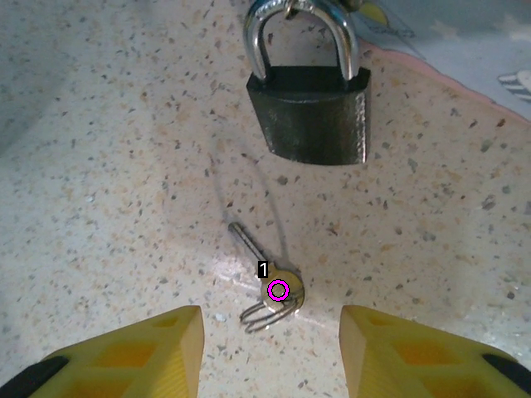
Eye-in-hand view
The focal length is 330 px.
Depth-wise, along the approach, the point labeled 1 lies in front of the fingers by 2.6 centimetres.
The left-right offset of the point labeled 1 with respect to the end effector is 0.3 centimetres right.
